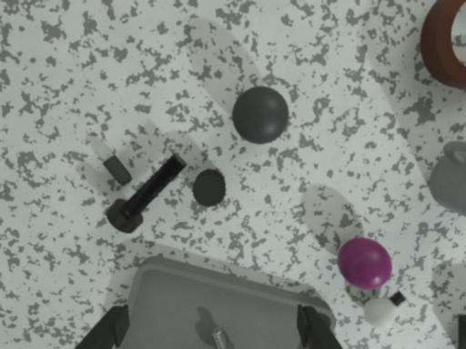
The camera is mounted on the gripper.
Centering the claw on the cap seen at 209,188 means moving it 1.4 cm to the left and 1.9 cm up.
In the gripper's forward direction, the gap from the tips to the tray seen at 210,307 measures 18.8 cm.
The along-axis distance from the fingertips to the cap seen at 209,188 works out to 16.3 cm.
